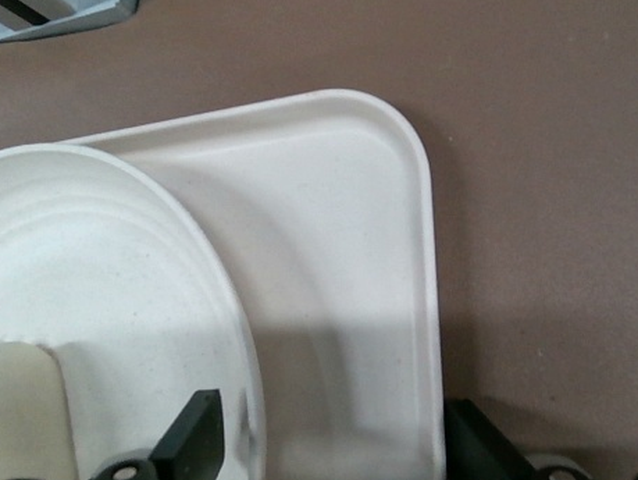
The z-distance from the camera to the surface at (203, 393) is 158 mm.
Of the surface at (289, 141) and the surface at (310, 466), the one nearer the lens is the surface at (310, 466).
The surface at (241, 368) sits 172 mm from the camera.
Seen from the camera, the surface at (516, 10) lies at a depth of 165 mm.
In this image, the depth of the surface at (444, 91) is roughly 170 mm.
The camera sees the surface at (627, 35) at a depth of 149 mm.
